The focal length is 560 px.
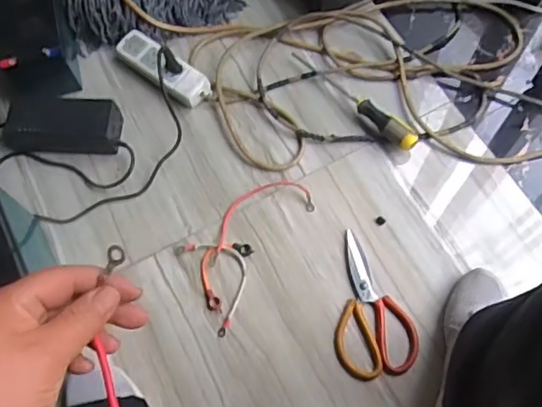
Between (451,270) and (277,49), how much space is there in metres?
0.466

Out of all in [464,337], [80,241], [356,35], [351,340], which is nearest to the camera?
[464,337]

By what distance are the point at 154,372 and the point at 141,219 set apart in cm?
22.9

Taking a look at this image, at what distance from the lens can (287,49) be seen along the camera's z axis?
0.960 metres

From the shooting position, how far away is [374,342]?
763mm

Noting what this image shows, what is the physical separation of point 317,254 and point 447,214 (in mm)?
208

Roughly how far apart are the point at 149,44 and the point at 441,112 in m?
0.498

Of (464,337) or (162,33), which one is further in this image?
(162,33)

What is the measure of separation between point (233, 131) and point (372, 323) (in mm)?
372

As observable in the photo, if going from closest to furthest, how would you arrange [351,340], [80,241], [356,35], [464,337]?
[464,337] → [351,340] → [80,241] → [356,35]

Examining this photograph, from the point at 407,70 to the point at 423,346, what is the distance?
0.455 metres

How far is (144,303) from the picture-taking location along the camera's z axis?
0.801 meters

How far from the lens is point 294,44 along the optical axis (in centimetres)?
96.4

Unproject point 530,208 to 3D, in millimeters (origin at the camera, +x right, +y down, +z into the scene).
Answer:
(385, 8, 826)

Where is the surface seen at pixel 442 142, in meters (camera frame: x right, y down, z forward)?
(0.269, -0.097, 0.875)

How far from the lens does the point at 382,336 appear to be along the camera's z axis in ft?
2.514

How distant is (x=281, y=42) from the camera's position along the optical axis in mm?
963

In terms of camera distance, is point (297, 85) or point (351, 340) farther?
point (297, 85)

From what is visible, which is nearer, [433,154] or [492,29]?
[433,154]

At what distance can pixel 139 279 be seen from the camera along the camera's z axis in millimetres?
822

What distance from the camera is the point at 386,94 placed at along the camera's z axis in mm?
922

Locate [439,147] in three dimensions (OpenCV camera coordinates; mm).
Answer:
(264, -87, 870)

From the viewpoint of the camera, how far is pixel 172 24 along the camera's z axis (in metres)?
0.977
